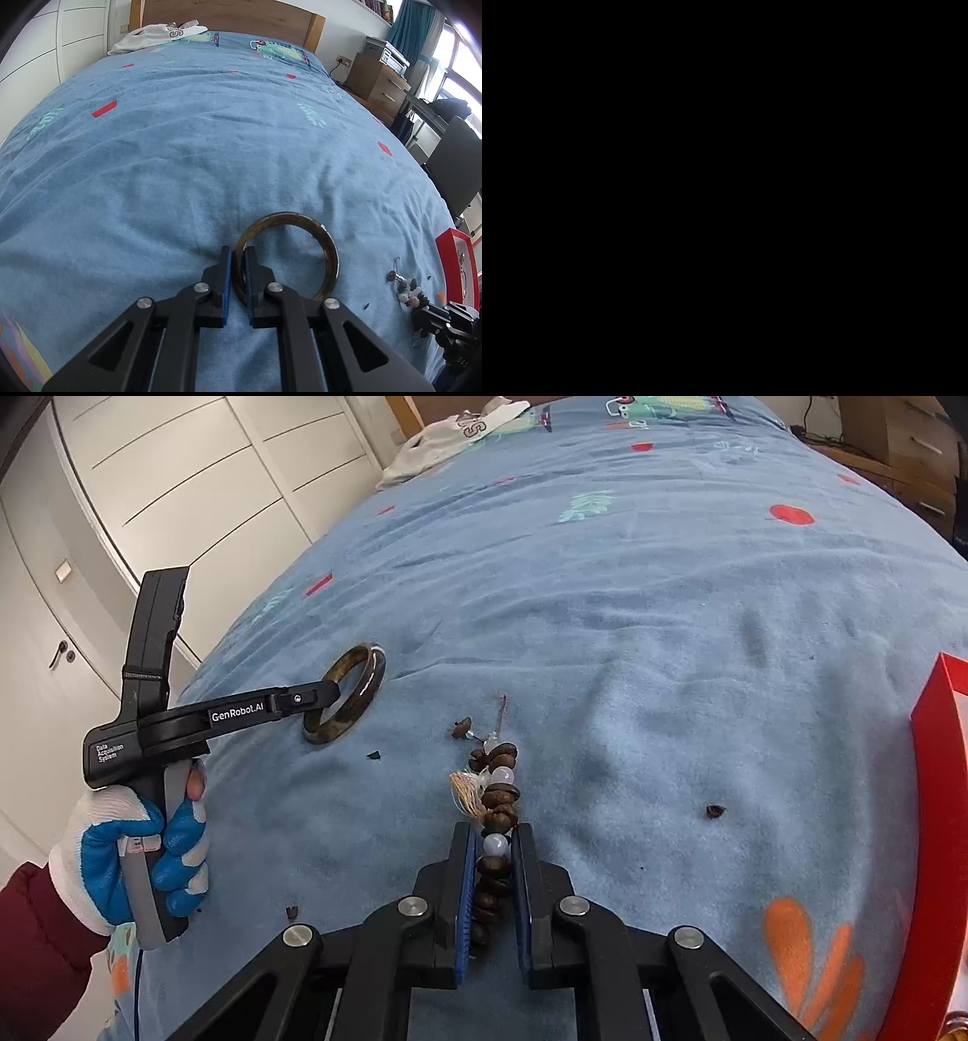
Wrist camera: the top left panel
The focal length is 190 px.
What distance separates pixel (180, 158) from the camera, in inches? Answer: It's about 6.1in away.
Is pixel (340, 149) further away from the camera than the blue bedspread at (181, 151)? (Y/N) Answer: Y
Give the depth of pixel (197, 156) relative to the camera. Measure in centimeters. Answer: Its depth is about 15.9cm.
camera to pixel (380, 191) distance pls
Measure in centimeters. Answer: About 19.4cm from the camera.
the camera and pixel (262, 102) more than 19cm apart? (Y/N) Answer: Y
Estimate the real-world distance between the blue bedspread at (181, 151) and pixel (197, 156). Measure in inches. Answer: Roughly 0.7in.
